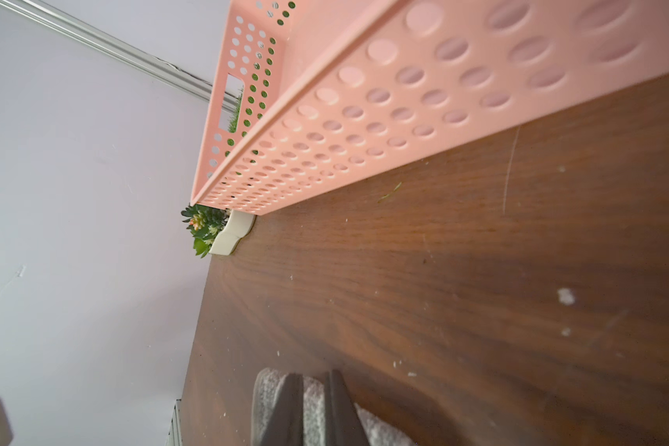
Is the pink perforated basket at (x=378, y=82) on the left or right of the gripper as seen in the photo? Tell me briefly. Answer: The pink perforated basket lies to the gripper's right.
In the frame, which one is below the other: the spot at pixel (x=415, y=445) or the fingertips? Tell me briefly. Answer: The spot at pixel (x=415, y=445) appears below the fingertips in the frame.
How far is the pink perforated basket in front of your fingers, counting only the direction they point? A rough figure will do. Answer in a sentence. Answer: Depth-wise, along the approach, the pink perforated basket lies in front of the fingers by 5 cm.
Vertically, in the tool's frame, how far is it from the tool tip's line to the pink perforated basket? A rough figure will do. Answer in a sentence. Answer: The vertical component of the pink perforated basket's offset from the gripper axis, in the wrist image, is 9 cm up.
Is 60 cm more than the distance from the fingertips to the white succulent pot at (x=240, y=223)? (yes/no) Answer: Yes.
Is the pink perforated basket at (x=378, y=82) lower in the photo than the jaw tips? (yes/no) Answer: No.
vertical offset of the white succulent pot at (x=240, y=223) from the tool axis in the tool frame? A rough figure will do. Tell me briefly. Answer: Shift 7 cm down.
